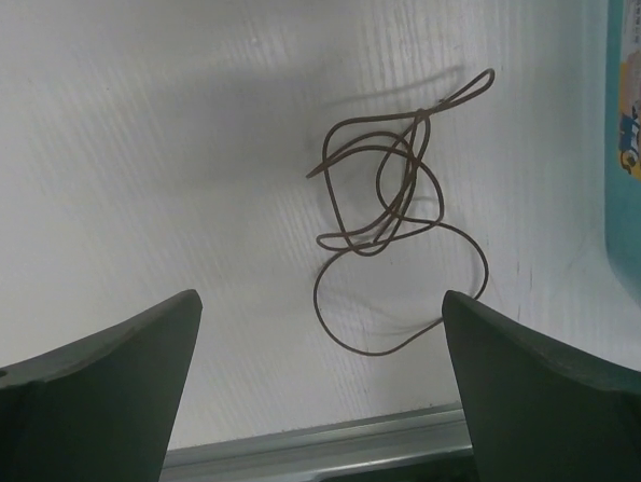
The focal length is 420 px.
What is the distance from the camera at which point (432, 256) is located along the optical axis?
22.3 centimetres

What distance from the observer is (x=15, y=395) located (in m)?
0.063

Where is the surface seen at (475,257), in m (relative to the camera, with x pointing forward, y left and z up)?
(0.222, -0.083, -0.008)

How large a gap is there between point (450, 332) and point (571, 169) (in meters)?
0.117

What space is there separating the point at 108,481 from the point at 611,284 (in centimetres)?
24.7

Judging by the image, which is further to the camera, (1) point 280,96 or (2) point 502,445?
(1) point 280,96

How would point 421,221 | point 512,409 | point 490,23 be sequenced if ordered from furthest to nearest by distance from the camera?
1. point 421,221
2. point 490,23
3. point 512,409

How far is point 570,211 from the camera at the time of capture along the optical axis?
0.690 ft

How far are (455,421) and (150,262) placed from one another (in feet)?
0.710

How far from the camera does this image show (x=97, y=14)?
0.190 m

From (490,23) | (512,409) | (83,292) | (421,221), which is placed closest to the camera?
(512,409)

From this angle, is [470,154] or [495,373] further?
[470,154]

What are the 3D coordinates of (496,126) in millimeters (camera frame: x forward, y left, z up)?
(197, -82, 53)

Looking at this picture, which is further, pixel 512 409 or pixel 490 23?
pixel 490 23

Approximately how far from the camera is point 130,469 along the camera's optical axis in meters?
0.098

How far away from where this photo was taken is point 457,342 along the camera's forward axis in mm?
135

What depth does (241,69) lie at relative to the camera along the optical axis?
7.67 inches

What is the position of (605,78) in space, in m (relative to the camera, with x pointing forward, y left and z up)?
(0.178, -0.121, 0.069)

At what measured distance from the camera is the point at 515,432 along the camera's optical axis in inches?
3.69

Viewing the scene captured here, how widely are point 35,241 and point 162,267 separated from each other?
70mm

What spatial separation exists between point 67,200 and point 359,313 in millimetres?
168

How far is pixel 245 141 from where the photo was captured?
0.670 ft

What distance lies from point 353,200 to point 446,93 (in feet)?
0.211
